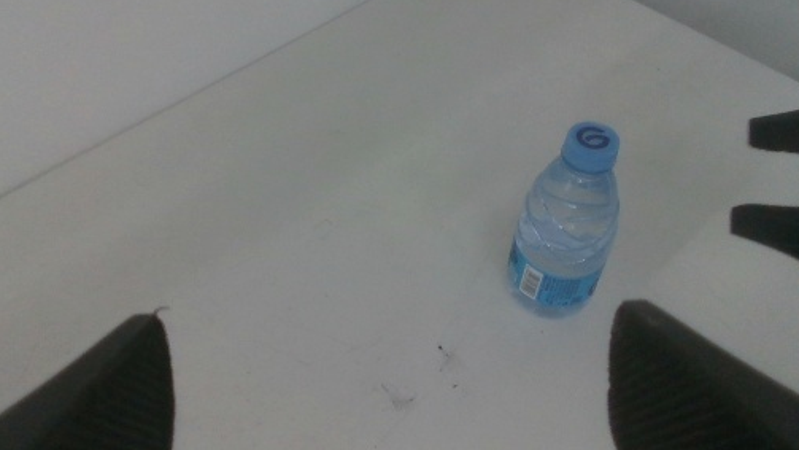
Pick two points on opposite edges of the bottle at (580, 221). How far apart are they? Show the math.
Real size ~ 5.8 cm
Edge pixels: (525, 205), (615, 232)
Size in pixels = sqrt((615 - 525)**2 + (232 - 205)**2) = 94 px
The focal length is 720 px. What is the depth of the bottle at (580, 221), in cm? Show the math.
Depth = focal length * real size / size in pixels = 720 * 5.8 / 94 = 44.4 cm
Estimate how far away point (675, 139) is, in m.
0.660
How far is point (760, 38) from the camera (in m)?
0.875
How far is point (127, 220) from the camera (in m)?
0.615
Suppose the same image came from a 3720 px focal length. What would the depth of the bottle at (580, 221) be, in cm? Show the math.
Depth = focal length * real size / size in pixels = 3720 * 5.8 / 94 = 229.5 cm
